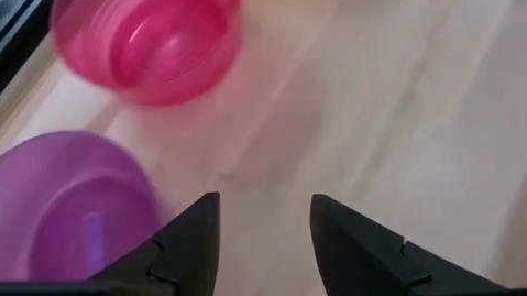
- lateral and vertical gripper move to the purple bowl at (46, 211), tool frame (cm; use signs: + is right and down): (-13, 6)
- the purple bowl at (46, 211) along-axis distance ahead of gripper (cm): 11
